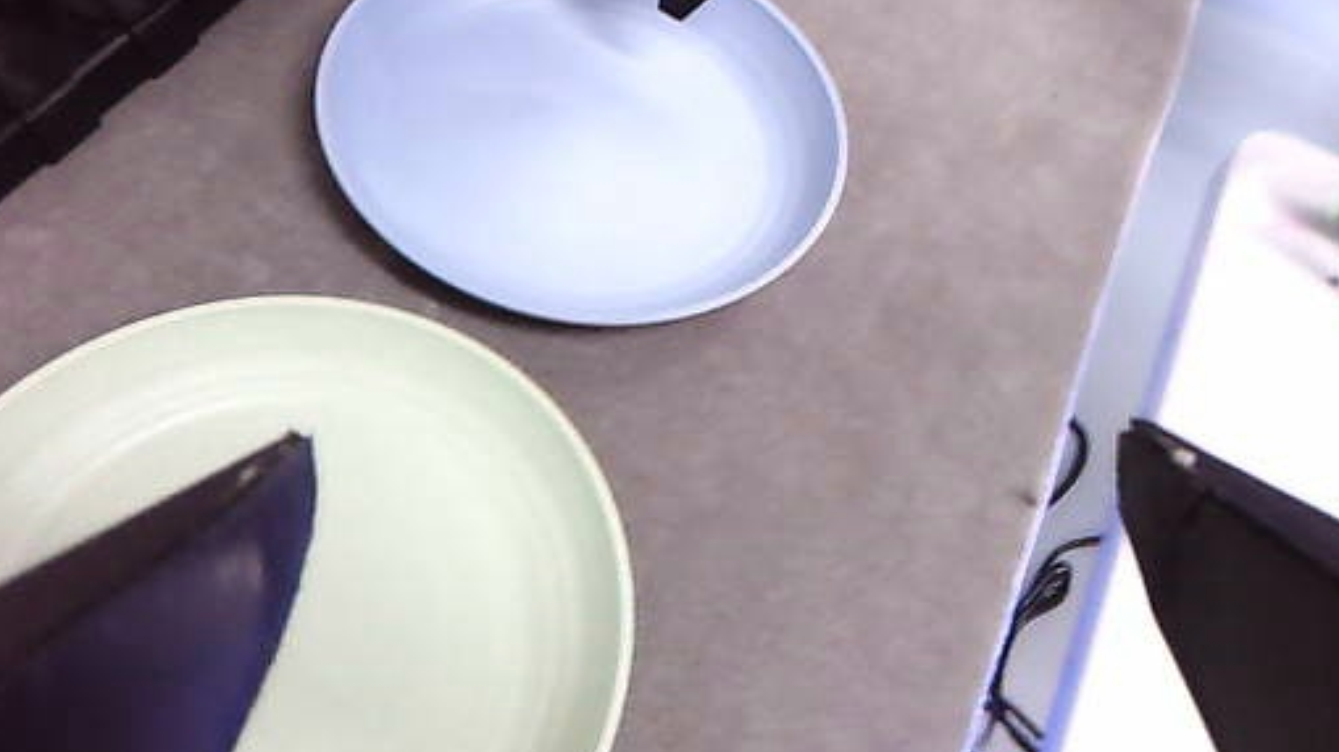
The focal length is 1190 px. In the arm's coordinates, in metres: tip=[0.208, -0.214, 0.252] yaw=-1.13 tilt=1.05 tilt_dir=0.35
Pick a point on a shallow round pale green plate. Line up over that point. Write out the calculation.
Shallow round pale green plate: at (451, 566)
Where the gripper would land: below the picture
Offset right in the picture ≈ -0.045 m
Offset up in the picture ≈ 0.082 m
Picture right, in the arm's axes = (cos(yaw), sin(yaw)) = (cos(-1.13), sin(-1.13)) = (0.427, -0.904)
Picture up, in the arm's axes = (-sin(yaw), cos(yaw)) = (0.904, 0.427)
Move = offset right · picture right + offset up · picture up = -0.045 · (0.427, -0.904) + 0.082 · (0.904, 0.427) = (0.055, 0.076) m
New position = tip + move = (0.208, -0.214) + (0.055, 0.076) = (0.263, -0.138) m
Distance to move = √(0.055² + 0.076²) = 0.094 m
Lined up to begin with (within 0.02 m)? 0.094 ≥ 0.02, so no
